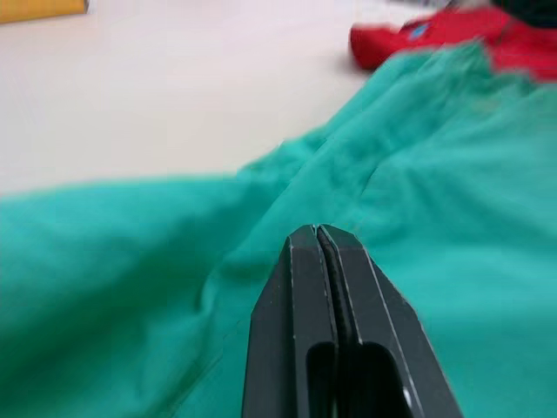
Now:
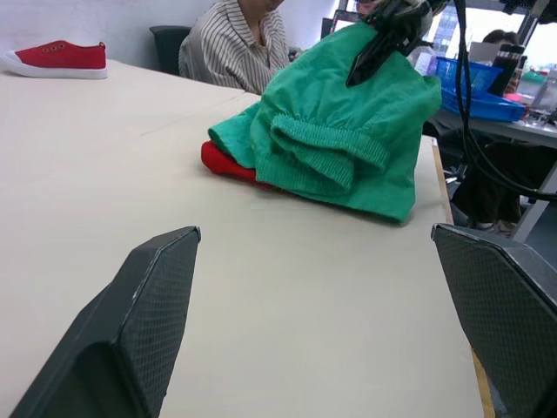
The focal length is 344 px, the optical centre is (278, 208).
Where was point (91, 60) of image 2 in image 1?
out of view
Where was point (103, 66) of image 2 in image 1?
out of view
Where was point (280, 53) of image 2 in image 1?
out of view
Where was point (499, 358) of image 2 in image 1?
on the gripper
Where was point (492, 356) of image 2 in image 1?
on the gripper
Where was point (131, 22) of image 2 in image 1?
out of view
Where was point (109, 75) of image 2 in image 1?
out of view
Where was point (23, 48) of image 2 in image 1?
out of view
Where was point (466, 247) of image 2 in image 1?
on the gripper
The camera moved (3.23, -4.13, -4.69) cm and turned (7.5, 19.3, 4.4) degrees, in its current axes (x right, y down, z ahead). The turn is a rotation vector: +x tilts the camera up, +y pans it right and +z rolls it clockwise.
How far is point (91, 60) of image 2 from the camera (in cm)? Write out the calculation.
In image 1: out of view, so can't triangulate
Depth ≈ 64.5 cm
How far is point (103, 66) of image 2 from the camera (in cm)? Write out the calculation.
In image 1: out of view, so can't triangulate
Depth ≈ 66.7 cm
